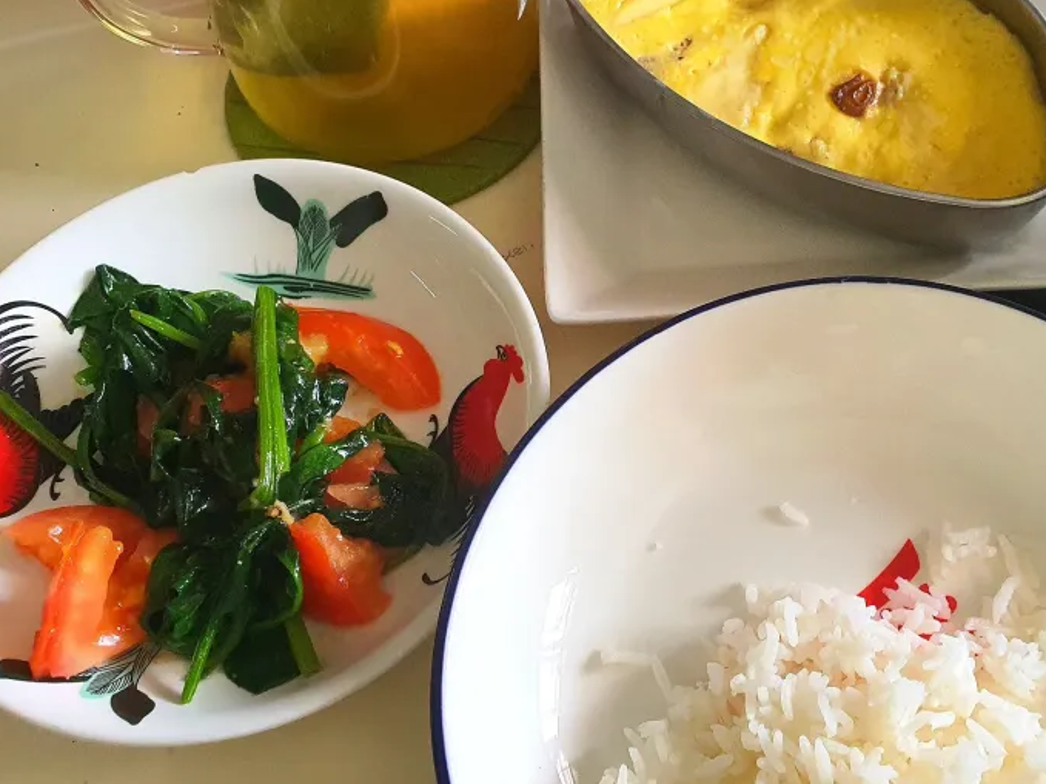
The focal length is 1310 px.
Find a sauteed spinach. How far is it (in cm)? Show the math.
Pixel: (227, 465)
Edge pixels: (113, 268), (319, 666)
Size in the image = √((319 − 113)² + (666 − 268)²) = 448 px
Actual size ≈ 13.2 cm
Depth = focal length × actual size ÷ size in the image = 1310 × 13.2 ÷ 448 = 38.6 cm
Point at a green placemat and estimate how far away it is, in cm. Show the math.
Pixel: (424, 171)
Edge pixels: (230, 137), (529, 153)
Size in the image = √((529 − 230)² + (153 − 137)²) = 299 px
Actual size ≈ 11.1 cm
Depth = focal length × actual size ÷ size in the image = 1310 × 11.1 ÷ 299 = 48.6 cm
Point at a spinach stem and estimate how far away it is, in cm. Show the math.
Pixel: (268, 398)
Edge pixels: (264, 287), (271, 502)
Size in the image = √((271 − 264)² + (502 − 287)²) = 215 px
Actual size ≈ 6.3 cm
Depth = focal length × actual size ÷ size in the image = 1310 × 6.3 ÷ 215 = 38.4 cm
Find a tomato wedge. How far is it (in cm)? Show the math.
Pixel: (124, 575)
Edge pixels: (56, 509), (144, 638)
Size in the image = √((144 − 56)² + (638 − 509)²) = 156 px
Actual size ≈ 4.5 cm
Depth = focal length × actual size ÷ size in the image = 1310 × 4.5 ÷ 156 = 37.8 cm
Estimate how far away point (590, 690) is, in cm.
35.9
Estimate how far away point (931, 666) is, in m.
0.342
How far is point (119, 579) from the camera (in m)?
0.374
